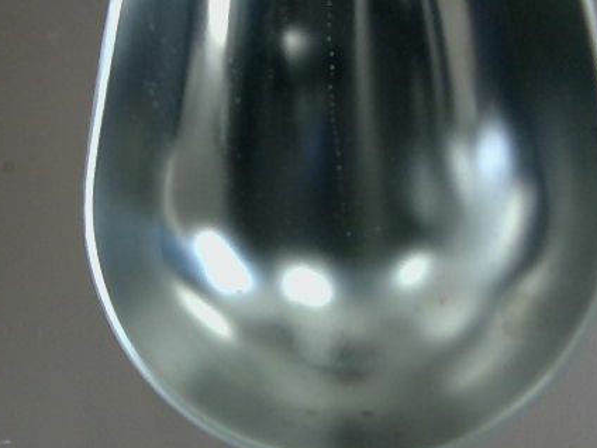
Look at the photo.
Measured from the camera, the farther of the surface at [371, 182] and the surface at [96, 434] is the surface at [96, 434].
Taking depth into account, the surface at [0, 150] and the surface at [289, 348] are 183 mm apart.
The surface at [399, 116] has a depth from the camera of 137 mm.
